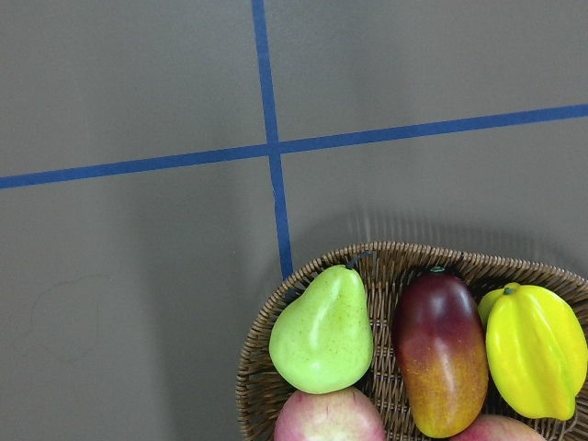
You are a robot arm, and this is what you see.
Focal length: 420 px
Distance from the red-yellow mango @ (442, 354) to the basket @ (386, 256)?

approximately 7.9 centimetres

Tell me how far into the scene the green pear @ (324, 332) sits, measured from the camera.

approximately 28.8 centimetres

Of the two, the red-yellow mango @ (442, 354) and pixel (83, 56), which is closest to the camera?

the red-yellow mango @ (442, 354)

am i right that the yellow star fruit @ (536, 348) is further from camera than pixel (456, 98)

no

